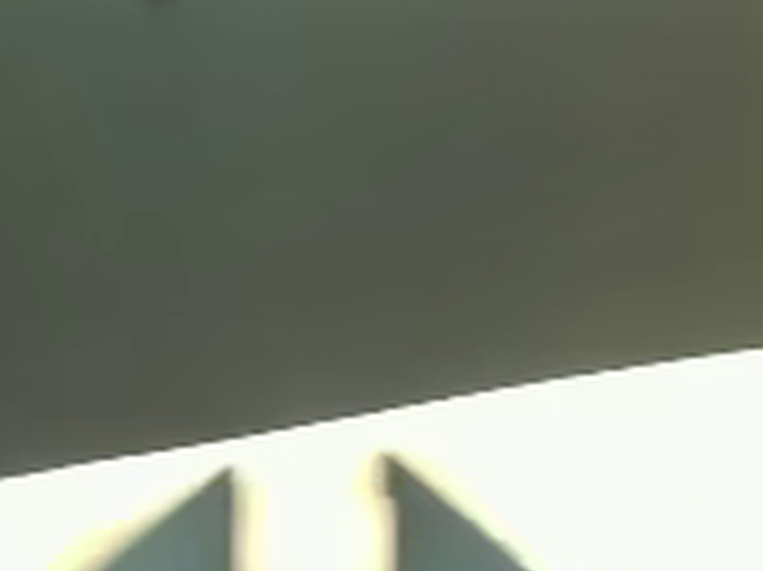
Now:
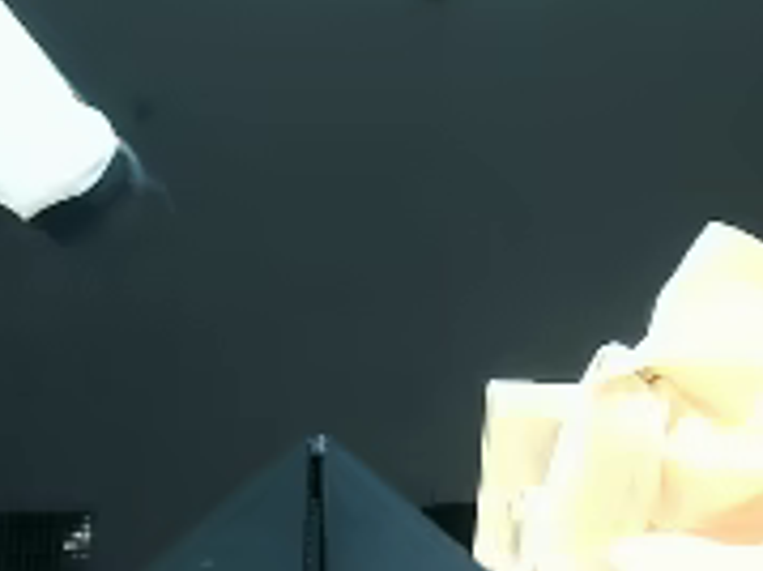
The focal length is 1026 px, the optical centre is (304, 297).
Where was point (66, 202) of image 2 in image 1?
out of view
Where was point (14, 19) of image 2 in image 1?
out of view
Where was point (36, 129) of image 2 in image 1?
out of view
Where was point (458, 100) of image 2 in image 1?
[56, 179]
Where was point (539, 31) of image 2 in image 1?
[153, 93]
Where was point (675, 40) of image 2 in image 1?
[312, 104]
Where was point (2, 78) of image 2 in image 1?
out of view
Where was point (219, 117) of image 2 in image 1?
out of view
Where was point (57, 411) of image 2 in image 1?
out of view
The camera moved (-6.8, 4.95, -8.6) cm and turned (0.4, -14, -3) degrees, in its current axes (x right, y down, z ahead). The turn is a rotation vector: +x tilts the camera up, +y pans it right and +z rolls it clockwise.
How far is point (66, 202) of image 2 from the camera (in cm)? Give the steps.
In image 1: out of view, so can't triangulate
Depth ≈ 51.6 cm
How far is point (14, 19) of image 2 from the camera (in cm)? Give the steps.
In image 1: out of view, so can't triangulate
Depth ≈ 54.2 cm
